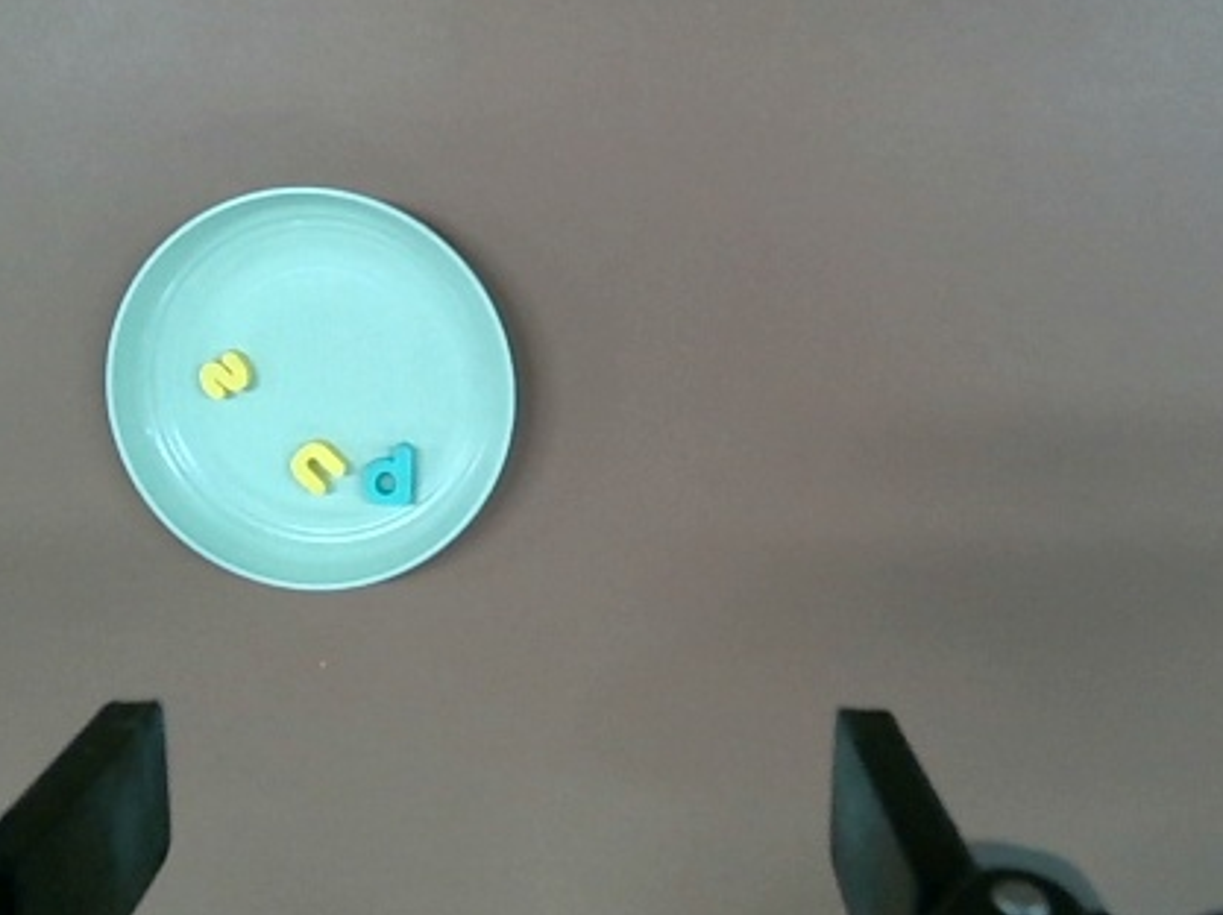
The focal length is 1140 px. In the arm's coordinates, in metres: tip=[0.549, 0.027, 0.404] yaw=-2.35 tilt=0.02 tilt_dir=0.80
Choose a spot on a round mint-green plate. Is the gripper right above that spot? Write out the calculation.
Round mint-green plate: pixel (365, 329)
Spot straight below the gripper: (574, 346)
Offset right in the picture ≈ -0.104 m
Offset up in the picture ≈ 0.010 m
Picture right, in the arm's axes = (cos(yaw), sin(yaw)) = (cos(-2.35), sin(-2.35)) = (-0.703, -0.711)
Picture up, in the arm's axes = (-sin(yaw), cos(yaw)) = (0.711, -0.703)
Move = offset right × picture right + offset up × picture up = -0.104 × (-0.703, -0.711) + 0.010 × (0.711, -0.703) = (0.080, 0.067) m
Target = tip + move = (0.549, 0.027) + (0.080, 0.067) = (0.629, 0.094) m
Distance to move = √(0.080² + 0.067²) = 0.104 m
Lined up (within 0.02 m)? 0.104 ≥ 0.02, so no
